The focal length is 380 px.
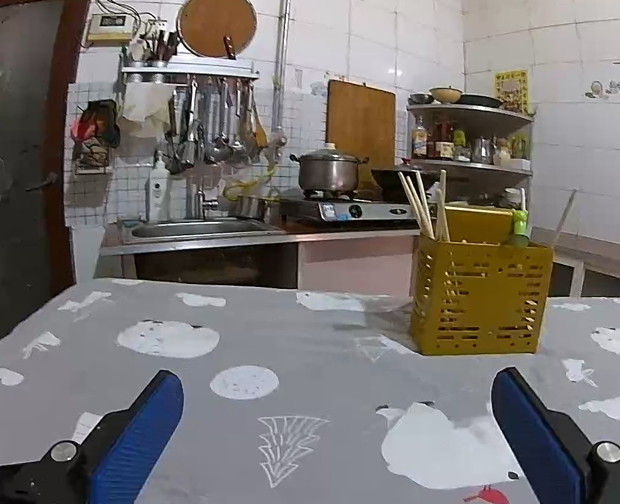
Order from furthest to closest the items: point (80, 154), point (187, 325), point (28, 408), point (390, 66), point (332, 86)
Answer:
1. point (390, 66)
2. point (332, 86)
3. point (80, 154)
4. point (187, 325)
5. point (28, 408)

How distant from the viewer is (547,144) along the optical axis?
1.757 meters

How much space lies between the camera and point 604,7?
1.225m

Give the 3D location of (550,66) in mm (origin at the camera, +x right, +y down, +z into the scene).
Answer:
(1352, -1091, 1640)

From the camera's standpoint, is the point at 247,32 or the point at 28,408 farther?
the point at 247,32

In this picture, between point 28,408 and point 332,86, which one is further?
point 332,86

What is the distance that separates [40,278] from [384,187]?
1.594 metres

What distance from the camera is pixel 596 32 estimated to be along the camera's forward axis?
4.346 feet

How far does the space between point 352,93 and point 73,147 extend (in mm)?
1357

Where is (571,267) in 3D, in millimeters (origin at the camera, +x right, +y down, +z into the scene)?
(1013, 49, 1209)

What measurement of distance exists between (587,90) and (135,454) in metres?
2.257

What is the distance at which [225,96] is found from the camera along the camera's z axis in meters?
1.505

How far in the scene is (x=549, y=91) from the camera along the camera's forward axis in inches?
66.47

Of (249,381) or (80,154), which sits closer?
(249,381)

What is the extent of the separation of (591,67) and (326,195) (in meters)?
1.627

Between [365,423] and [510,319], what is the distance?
225 millimetres

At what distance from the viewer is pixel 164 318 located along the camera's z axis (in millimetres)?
450

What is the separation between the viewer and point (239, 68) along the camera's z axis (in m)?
1.496

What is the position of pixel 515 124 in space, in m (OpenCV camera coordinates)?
(1.182, -0.762, 1.871)

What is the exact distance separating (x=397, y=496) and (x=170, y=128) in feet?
4.996

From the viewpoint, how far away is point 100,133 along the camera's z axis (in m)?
1.251

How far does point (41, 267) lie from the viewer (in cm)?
130.4

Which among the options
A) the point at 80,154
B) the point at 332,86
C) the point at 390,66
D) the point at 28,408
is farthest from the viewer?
the point at 390,66
